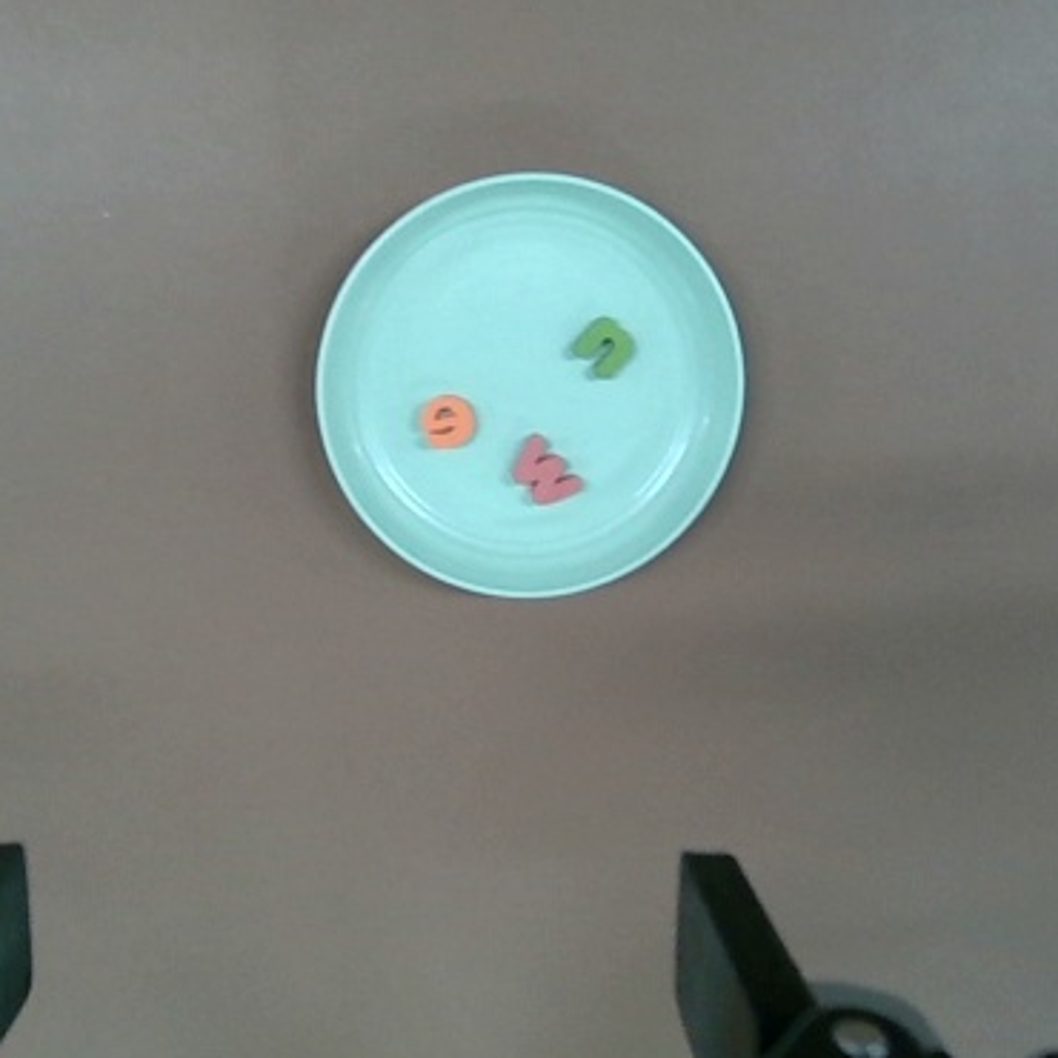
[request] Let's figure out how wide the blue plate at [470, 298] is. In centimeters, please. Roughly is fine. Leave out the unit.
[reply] 20
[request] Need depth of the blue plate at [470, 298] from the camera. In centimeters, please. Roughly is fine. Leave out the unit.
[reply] 53
